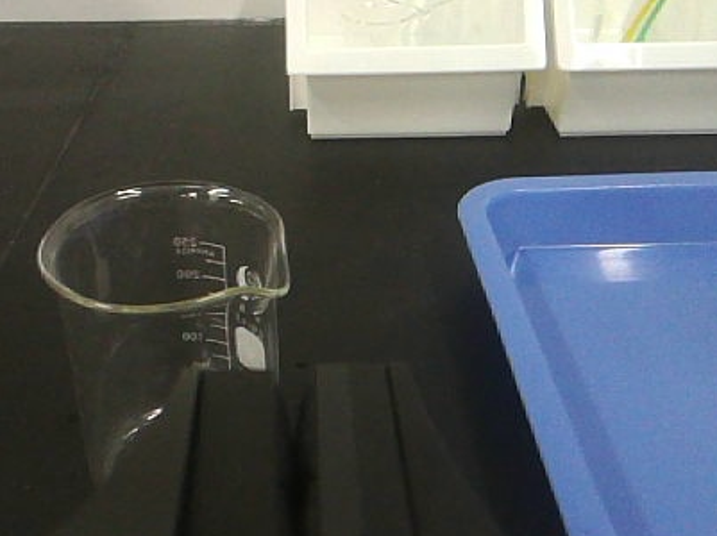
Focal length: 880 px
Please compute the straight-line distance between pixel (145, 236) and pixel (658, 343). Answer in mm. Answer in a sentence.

The distance separating pixel (145, 236) and pixel (658, 343) is roughly 222 mm.

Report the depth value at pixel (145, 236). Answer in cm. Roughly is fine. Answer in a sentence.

Pixel (145, 236) sits 30 cm from the camera.

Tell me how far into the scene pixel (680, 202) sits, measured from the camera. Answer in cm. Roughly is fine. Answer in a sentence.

The distance between the lens and pixel (680, 202) is 45 cm.

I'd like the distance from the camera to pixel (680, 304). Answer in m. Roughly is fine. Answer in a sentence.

Pixel (680, 304) has a depth from the camera of 0.41 m.

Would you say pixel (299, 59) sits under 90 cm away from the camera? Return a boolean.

true

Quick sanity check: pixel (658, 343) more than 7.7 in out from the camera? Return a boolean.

true

